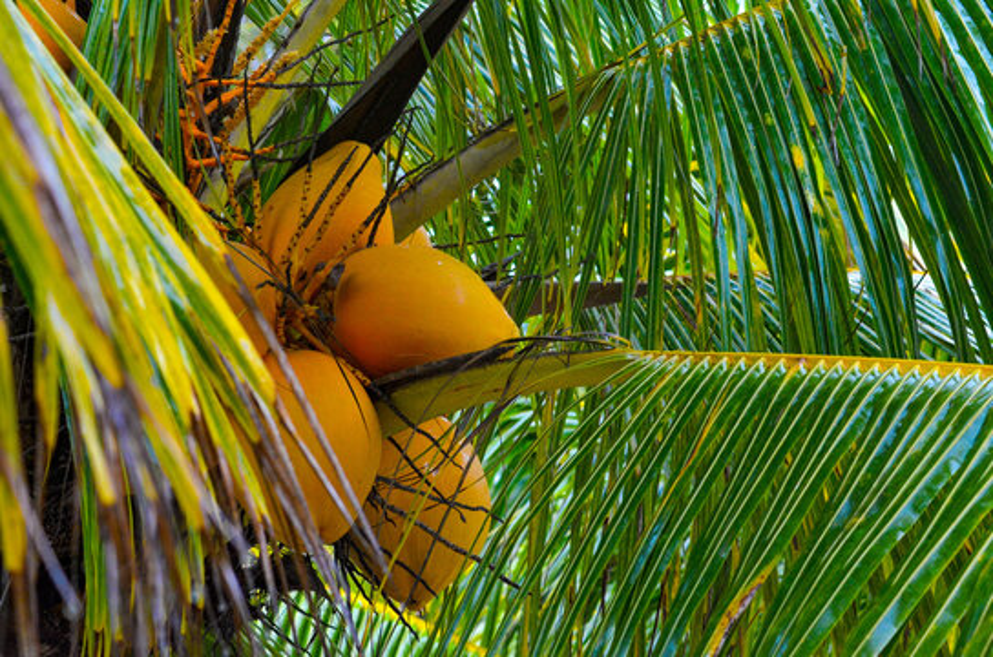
Camera distance of the orange coconut near column 338, row 431, in m? -> 2.03
Please tell me how long the coconut bunch near column 360, row 344 is. Measure in m. -> 0.53
Let me know the length of the orange coconut near column 338, row 431. Measure in m. -> 0.20
